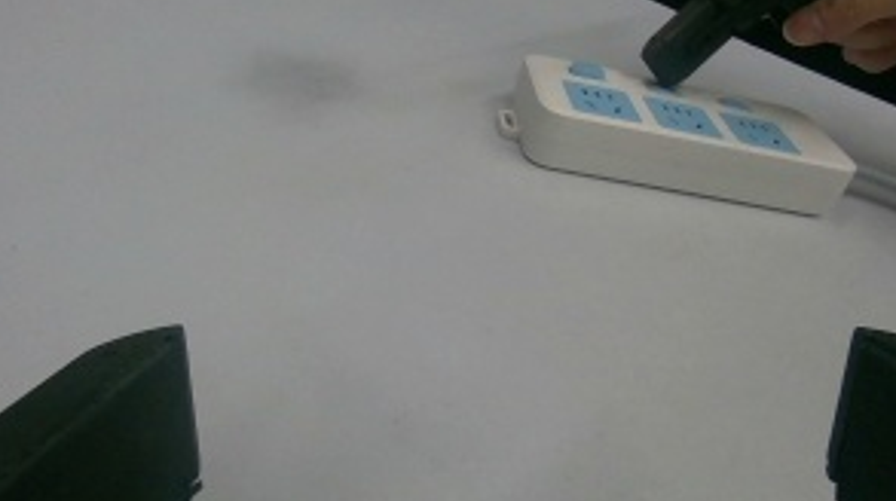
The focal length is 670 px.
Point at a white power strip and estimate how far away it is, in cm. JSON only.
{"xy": [680, 138], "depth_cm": 30.5}
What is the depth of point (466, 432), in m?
0.19
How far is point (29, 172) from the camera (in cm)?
23.5
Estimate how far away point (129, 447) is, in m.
0.07
